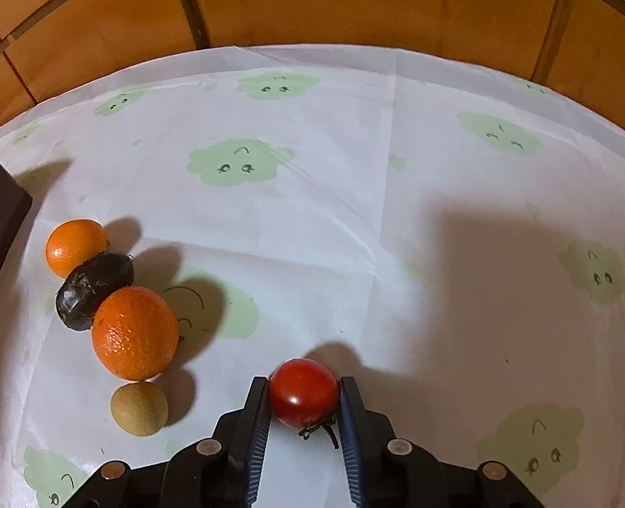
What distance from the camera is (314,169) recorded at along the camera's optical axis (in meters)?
0.183

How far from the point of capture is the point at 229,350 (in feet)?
0.427

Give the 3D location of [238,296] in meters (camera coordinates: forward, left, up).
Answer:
(0.144, 0.034, -0.019)

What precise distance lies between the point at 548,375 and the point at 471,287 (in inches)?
2.36

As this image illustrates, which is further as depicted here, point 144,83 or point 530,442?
point 144,83

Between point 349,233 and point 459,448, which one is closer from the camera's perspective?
point 459,448

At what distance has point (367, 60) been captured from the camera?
0.256m

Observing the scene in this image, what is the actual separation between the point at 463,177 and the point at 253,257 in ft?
0.435

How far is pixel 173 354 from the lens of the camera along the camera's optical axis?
0.119 metres

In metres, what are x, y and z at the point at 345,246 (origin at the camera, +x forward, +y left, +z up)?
(0.155, -0.016, 0.004)

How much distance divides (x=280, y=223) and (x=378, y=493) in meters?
0.131

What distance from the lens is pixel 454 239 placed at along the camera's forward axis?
0.154 m

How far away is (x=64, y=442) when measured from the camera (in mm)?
104

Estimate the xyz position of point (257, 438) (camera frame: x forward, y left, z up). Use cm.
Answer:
(8.0, 1.6, -5.3)

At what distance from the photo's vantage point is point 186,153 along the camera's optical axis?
0.200 meters

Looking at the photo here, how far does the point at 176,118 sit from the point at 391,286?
209 mm

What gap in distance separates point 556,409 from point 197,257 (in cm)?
19.5

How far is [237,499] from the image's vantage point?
0.183 ft

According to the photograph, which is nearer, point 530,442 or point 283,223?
point 530,442

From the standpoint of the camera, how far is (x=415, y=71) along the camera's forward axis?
245 mm

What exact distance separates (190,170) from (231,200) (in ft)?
0.146

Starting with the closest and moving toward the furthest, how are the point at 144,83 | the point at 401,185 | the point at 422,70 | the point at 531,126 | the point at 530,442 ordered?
the point at 530,442, the point at 401,185, the point at 531,126, the point at 422,70, the point at 144,83

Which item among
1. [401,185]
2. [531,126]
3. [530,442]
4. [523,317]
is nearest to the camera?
[530,442]
